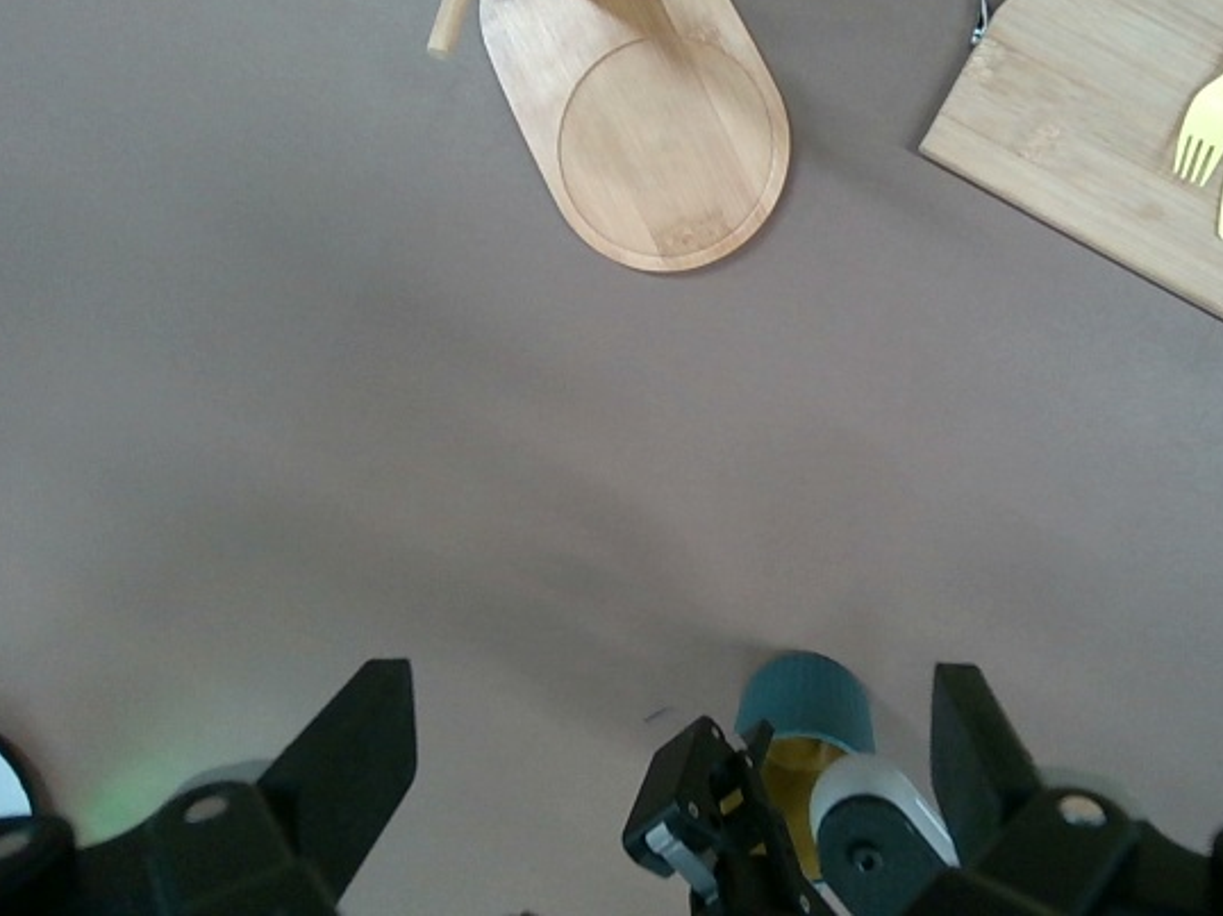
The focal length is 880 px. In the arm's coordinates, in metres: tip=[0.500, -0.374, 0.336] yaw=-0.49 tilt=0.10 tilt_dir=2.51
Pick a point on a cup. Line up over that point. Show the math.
Cup: at (803, 698)
Going straight down, the gripper lands at: (771, 444)
Gap right in the image ~ 0.018 m
Gap up in the image ~ -0.127 m
Image right, in the arm's axes = (cos(yaw), sin(yaw)) = (cos(-0.49), sin(-0.49)) = (0.882, -0.471)
Image up, in the arm's axes = (-sin(yaw), cos(yaw)) = (0.471, 0.882)
Move = gap right * image right + gap up * image up = 0.018 * (0.882, -0.471) + (-0.127) * (0.471, 0.882) = (-0.044, -0.120) m
Goal = tip + move = (0.500, -0.374) + (-0.044, -0.120) = (0.456, -0.494) m
Distance to move = sqrt((-0.044)**2 + (-0.120)**2) = 0.128 m
Already lined up (within 0.02 m)? 0.128 >= 0.02, so no
